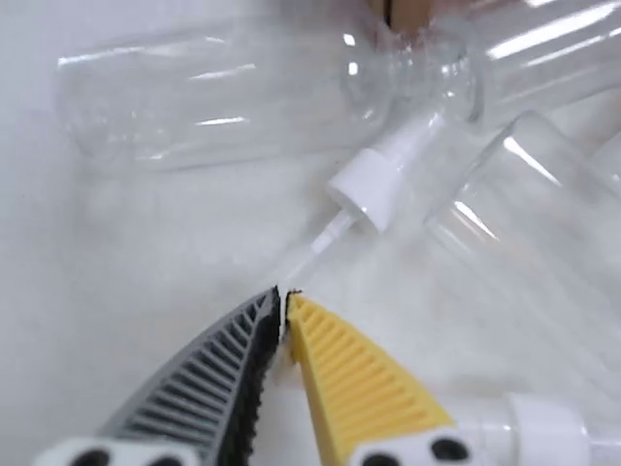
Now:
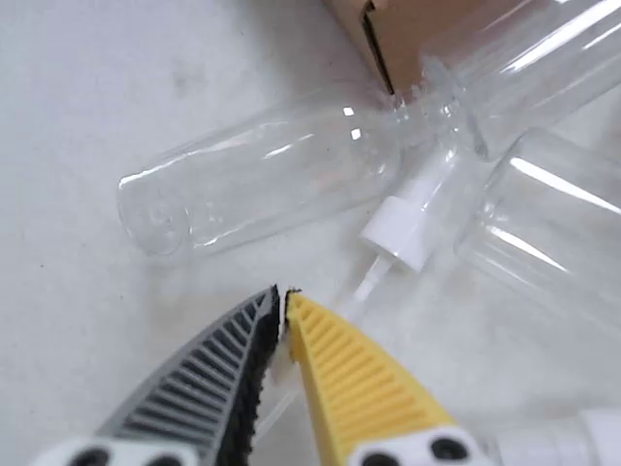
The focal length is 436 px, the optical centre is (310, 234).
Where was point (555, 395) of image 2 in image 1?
[484, 374]
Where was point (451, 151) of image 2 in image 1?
[437, 115]
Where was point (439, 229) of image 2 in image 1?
[409, 193]
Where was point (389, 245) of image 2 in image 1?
[358, 200]
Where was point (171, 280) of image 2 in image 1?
[102, 190]
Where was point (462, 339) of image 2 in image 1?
[407, 307]
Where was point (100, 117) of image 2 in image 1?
out of view
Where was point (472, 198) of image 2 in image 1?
[448, 168]
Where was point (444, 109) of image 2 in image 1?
[444, 67]
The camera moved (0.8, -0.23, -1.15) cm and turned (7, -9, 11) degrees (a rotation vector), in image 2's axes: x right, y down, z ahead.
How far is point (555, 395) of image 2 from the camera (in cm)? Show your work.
Match in image 1: (484, 374)
Lens distortion: small
Corrected for the turn = (484, 374) rotated by (-7, 9, -11) degrees = (613, 402)
Parallax in x = 613 − 555 = 58 px
Pixels from centre = 613 − 310 = 303 px
Depth = (focal length × move right − pixels from centre × move ahead) ÷ parallax = (436 × 0.8 − 303 × (-1.15)) ÷ 58 = (348.8 − (-348.45)) ÷ 58 = 697.25 ÷ 58 = 12.0 cm
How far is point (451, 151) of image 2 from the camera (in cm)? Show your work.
Match in image 1: (437, 115)
Lens distortion: small
Corrected for the turn = (437, 115) rotated by (-7, 9, -11) degrees = (489, 136)
Parallax in x = 489 − 451 = 38 px
Pixels from centre = 489 − 310 = 179 px
Depth = (focal length × move right − pixels from centre × move ahead) ÷ parallax = (436 × 0.8 − 179 × (-1.15)) ÷ 38 = (348.8 − (-205.85)) ÷ 38 = 554.65 ÷ 38 = 14.6 cm
